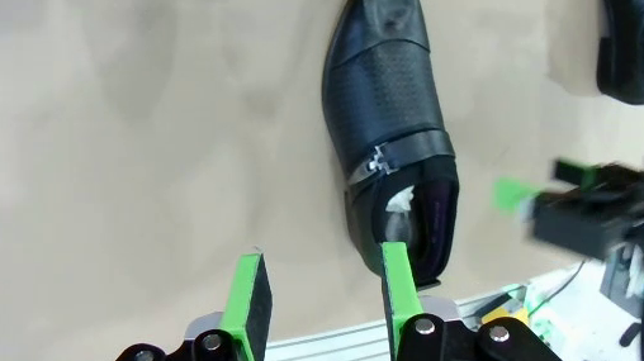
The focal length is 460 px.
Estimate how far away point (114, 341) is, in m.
0.399
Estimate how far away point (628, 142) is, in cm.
55.9
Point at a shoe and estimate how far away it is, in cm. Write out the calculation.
Pixel: (380, 98)
Opposite edges: (332, 140), (441, 117)
Apparent span = sqrt((441 - 332)^2 + (140 - 117)^2) = 111 px
Actual span ≈ 9.4 cm
Depth = focal length * actual span / apparent span = 460 * 9.4 / 111 = 39.0 cm
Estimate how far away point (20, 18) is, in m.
0.303
